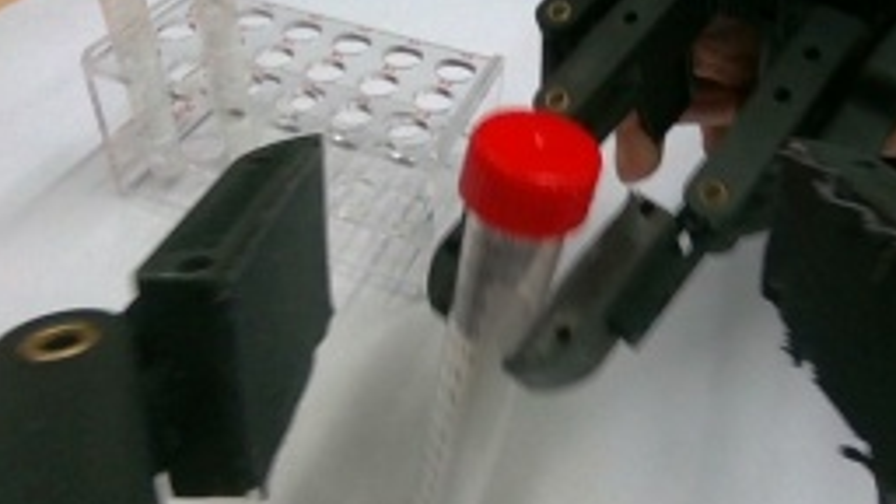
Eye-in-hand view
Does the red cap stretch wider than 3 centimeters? No.
